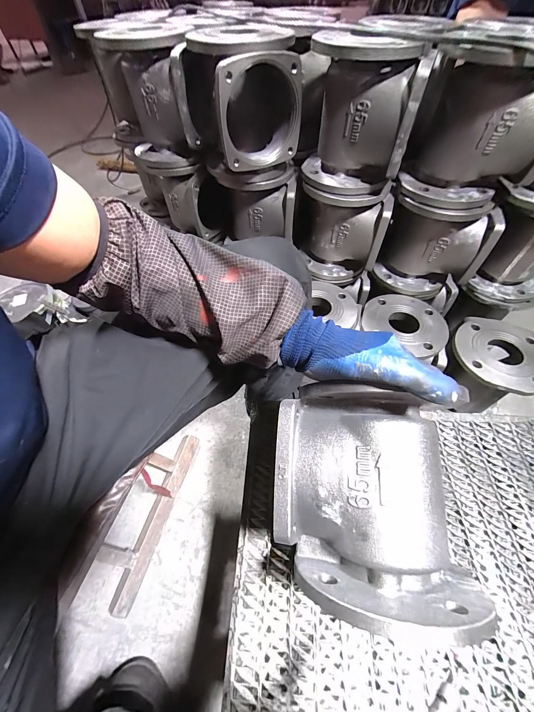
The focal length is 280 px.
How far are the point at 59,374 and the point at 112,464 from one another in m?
0.12

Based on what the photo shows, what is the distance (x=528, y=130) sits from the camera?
0.41 meters

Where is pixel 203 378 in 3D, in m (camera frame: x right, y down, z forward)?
(-0.075, 0.027, 0.331)

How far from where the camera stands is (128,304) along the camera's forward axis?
10.54 inches

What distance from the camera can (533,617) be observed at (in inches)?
13.43

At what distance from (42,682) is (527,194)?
896 mm

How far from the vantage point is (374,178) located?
527 millimetres

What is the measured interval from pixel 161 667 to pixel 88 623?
14.8cm

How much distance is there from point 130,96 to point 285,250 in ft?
1.94

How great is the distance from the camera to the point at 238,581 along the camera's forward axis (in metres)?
0.36

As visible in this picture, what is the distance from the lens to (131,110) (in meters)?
0.63

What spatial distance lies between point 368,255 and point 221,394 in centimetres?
47.0

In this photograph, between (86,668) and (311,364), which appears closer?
(311,364)

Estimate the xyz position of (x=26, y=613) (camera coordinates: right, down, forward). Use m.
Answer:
(-0.215, 0.230, 0.255)

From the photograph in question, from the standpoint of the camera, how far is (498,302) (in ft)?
2.12

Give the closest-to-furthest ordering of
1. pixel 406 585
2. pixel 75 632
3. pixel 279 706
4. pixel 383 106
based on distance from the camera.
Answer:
pixel 406 585 → pixel 279 706 → pixel 383 106 → pixel 75 632

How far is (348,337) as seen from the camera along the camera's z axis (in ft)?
0.85

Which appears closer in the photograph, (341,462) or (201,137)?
(341,462)

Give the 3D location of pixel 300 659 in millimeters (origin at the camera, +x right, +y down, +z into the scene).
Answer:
(38, 344, 325)

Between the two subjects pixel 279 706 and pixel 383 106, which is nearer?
pixel 279 706

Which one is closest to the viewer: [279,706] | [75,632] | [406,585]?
[406,585]

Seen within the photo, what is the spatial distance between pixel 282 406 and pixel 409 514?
15.2 centimetres

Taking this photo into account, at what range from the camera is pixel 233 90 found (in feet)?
1.84
